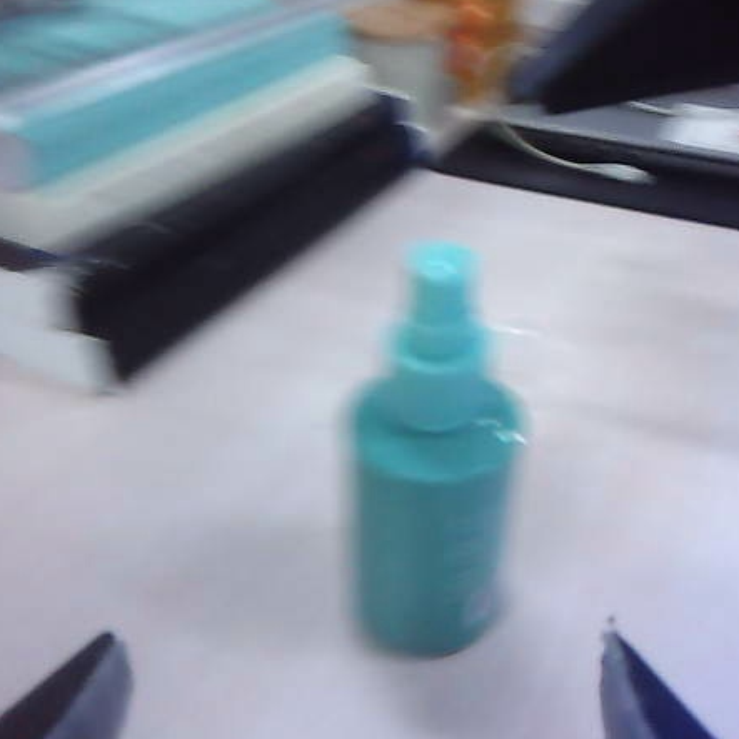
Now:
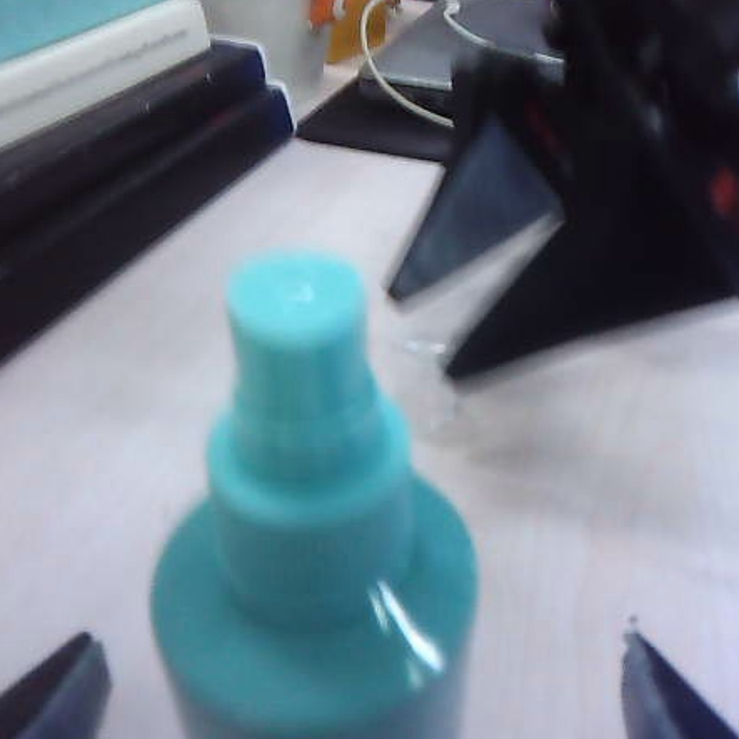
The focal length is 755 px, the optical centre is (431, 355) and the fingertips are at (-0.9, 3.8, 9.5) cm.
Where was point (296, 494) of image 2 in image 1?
[433, 364]
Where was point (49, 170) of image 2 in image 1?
[250, 183]
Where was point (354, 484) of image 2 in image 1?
[460, 360]
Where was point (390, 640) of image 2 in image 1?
[471, 447]
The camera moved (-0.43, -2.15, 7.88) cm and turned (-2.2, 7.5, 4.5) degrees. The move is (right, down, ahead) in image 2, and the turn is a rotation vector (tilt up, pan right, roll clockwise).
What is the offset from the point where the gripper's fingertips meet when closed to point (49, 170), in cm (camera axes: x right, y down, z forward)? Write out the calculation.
In image 1: (250, 183)
Lens distortion: small
Corrected for the turn = (250, 183) rotated by (2.2, -7.5, -4.5) degrees = (124, 164)
Shift in x = 124 − 49 = 75 px
Pixels from centre = 124 − 431 = -307 px
Depth = (focal length × move right − pixels from centre × move ahead) ÷ shift = (755 × (-0.43) − (-307) × 7.88) ÷ 75 = (-324.65 − (-2419.16)) ÷ 75 = 2094.51 ÷ 75 = 27.9 cm
Right of the camera ≈ -13.9 cm
Down from the camera ≈ -6.8 cm
Offset = (right, down, depth) − fingertips = (-13.9, -6.8, 27.9) − (-0.9, 3.8, 9.5) = (-13.0, -10.6, 18.4) cm
Is that point where the fingertips would close? no
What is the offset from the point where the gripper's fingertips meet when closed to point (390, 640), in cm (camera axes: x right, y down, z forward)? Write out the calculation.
In image 1: (471, 447)
Lens distortion: small
Corrected for the turn = (471, 447) rotated by (2.2, -7.5, -4.5) degrees = (378, 418)
Shift in y = 418 − 640 = -222 px
Pixels from centre = 418 − 355 = 63 px
Depth = (focal length × move down − pixels from centre × move ahead) ÷ shift = (755 × (-2.15) − 63 × 7.88) ÷ (-222) = (-1623.25 − 496.44) ÷ (-222) = -2119.69 ÷ (-222) = 9.5 cm
Right of the camera = (x − centre x) × depth ÷ focal length = (390 − 431) × 9.5 ÷ 755 = -0.5 cm
Down from the camera = (y − centre y) × depth ÷ focal length = (640 − 355) × 9.5 ÷ 755 = 3.6 cm
Offset = (right, down, depth) − fingertips = (-0.5, 3.6, 9.5) − (-0.9, 3.8, 9.5) = (0.4, -0.2, 0.0) cm
Is that point where the fingertips would close? yes
